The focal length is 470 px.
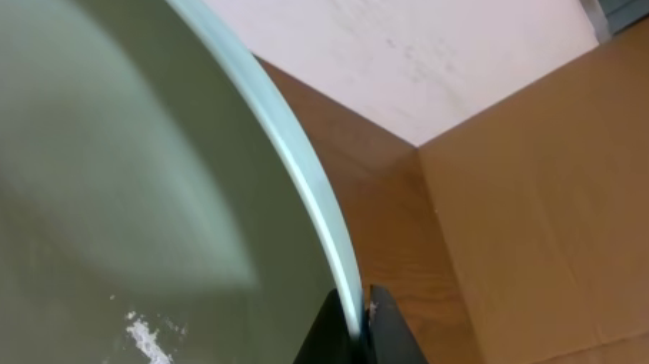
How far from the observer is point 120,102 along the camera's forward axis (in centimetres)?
11.4

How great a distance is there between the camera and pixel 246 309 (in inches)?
4.90

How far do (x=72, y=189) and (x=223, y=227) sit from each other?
4.5cm

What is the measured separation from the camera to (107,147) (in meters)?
0.120

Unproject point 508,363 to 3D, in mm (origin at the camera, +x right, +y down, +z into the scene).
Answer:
(257, 253, 647)

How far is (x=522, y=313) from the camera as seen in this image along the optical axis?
25.58 inches

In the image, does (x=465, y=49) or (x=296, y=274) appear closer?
(x=296, y=274)

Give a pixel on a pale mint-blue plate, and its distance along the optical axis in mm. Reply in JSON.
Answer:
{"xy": [63, 186], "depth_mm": 128}

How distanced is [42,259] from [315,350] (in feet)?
0.343

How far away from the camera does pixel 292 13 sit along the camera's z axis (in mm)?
563

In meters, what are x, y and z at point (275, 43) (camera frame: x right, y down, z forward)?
(-0.064, -0.181, 0.600)

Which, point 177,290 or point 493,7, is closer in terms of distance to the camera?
point 177,290

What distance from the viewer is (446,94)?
2.478ft

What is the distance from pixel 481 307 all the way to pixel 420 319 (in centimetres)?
13.1

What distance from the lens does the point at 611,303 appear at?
569 mm

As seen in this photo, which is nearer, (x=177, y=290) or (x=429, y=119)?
(x=177, y=290)

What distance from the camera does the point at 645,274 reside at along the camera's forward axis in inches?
21.57

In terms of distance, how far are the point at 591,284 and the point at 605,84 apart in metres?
0.281
